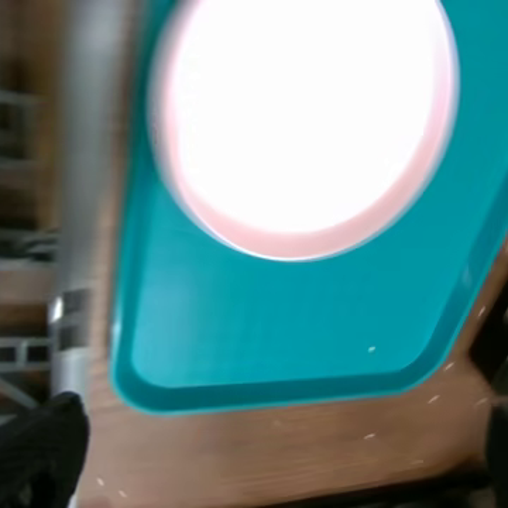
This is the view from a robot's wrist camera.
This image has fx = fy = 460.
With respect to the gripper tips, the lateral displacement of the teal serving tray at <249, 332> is 3.1 centimetres left.
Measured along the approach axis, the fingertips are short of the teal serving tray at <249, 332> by 22.2 centimetres.
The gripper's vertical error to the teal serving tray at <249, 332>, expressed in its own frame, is 13.8 centimetres down.
